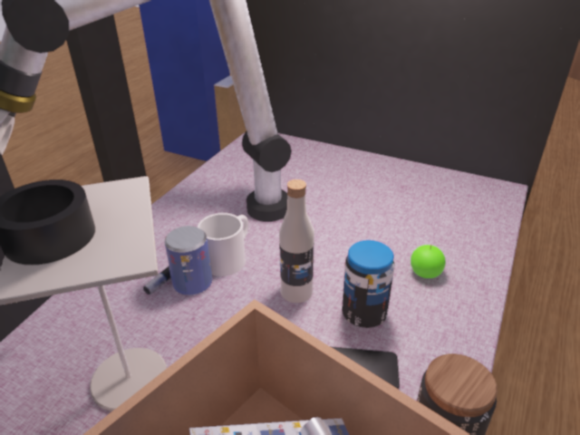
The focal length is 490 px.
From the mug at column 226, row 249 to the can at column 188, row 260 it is 83 mm.
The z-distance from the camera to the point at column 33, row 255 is 528 mm.
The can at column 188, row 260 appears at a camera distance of 854 mm.
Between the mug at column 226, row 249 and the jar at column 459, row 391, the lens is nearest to the jar.
